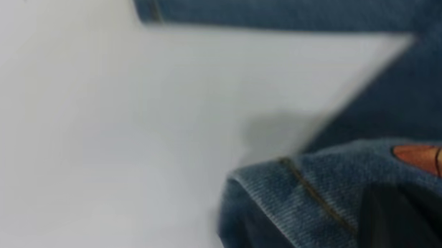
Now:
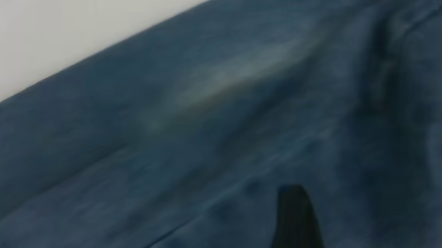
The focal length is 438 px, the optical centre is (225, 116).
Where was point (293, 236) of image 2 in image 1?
on the gripper
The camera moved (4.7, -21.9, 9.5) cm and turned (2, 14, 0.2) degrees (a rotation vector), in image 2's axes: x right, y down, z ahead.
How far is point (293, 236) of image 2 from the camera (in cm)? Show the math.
Match in image 1: it moves with the camera, so can't triangulate
Depth ~ 10.2 cm
